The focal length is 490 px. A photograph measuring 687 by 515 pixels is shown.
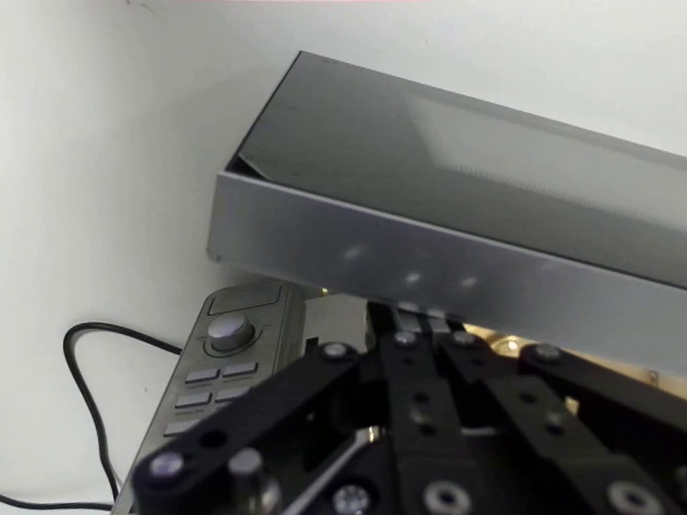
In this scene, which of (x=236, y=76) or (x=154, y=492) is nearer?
(x=154, y=492)

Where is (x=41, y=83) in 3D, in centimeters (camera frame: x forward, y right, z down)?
(35.2, -22.6, -13.1)

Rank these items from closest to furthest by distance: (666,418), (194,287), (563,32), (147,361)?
(666,418) < (563,32) < (194,287) < (147,361)

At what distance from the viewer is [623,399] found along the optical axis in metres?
0.108

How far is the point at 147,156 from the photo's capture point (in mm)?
380

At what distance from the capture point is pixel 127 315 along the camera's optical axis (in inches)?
17.98

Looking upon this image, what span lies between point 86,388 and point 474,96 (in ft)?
1.539

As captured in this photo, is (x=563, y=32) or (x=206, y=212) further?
(x=206, y=212)

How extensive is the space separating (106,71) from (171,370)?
0.949 feet

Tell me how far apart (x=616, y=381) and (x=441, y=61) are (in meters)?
0.284

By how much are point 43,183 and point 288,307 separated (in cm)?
23.0

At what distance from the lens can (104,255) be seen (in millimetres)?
425

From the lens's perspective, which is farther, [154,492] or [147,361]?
[147,361]

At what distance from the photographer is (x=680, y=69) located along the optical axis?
35.1cm

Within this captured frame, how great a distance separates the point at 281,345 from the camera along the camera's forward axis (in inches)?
13.28

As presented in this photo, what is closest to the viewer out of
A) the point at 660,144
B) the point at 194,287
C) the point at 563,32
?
the point at 563,32

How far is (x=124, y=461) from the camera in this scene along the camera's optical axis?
55.7 centimetres

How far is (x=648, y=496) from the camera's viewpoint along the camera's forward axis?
2.90 inches

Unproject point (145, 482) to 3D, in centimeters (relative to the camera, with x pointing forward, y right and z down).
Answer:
(7.9, -3.3, 3.7)

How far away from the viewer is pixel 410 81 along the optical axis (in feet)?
1.157

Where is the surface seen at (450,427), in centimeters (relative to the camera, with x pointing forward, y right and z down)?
(8.9, 1.9, 3.0)
